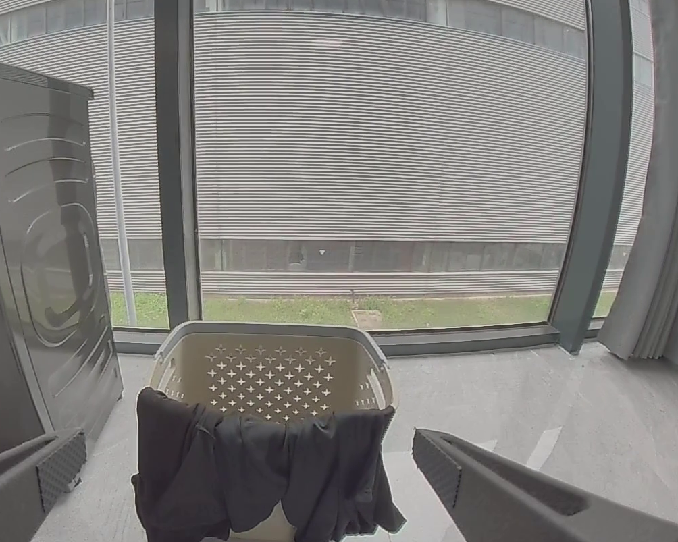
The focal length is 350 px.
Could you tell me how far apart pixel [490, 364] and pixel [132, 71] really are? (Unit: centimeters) around 151.5 cm
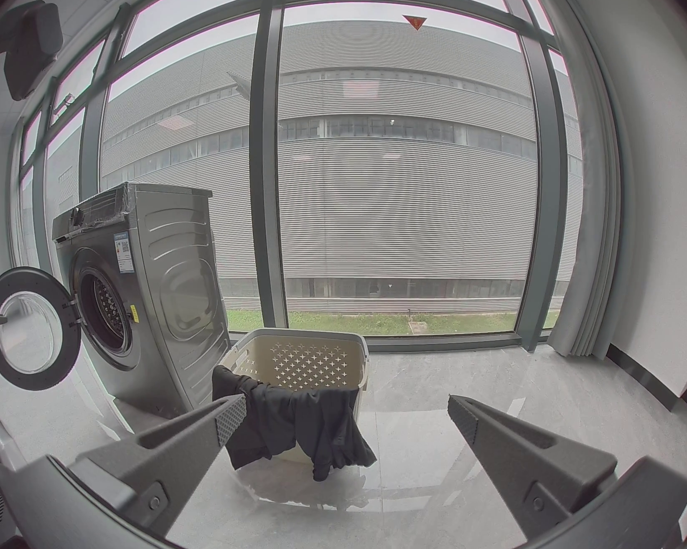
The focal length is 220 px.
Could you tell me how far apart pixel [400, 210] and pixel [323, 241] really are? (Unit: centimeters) around 40.2 cm
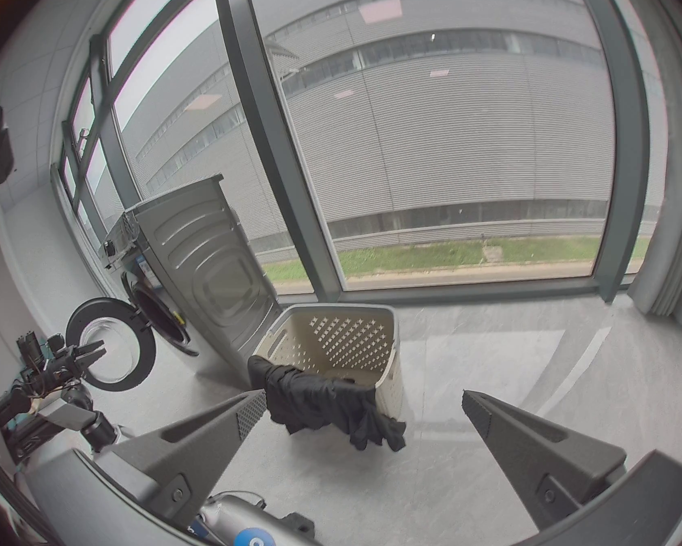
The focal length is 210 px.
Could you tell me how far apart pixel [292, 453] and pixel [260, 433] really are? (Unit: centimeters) around 16.7 cm
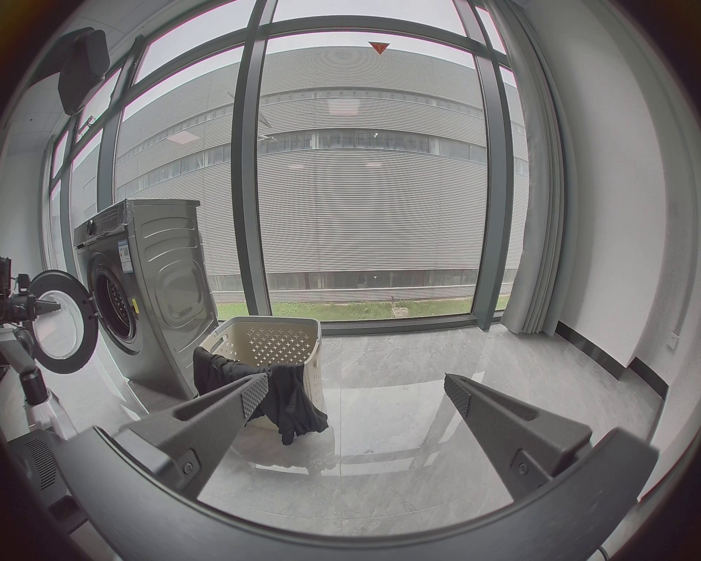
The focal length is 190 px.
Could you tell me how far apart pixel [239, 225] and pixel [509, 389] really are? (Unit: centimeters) around 153.3 cm
